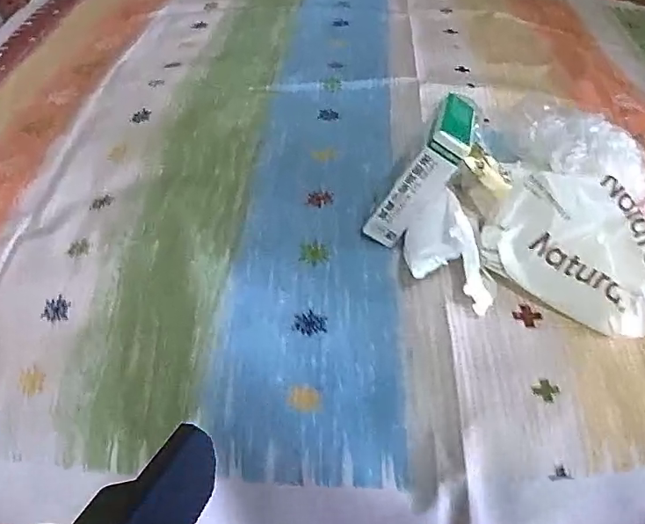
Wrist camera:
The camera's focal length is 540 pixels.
Depth comparison of the spot at (576,141) and the spot at (276,5): the farther is the spot at (276,5).
From the lens, the spot at (111,384) is about 32.0 centimetres away.
Of the spot at (67,484) and the spot at (495,325), the one in front from the camera's view is the spot at (67,484).
The depth of the spot at (300,292) is 36.8 centimetres.
The range from the camera to the spot at (572,301) is 32.8 centimetres.
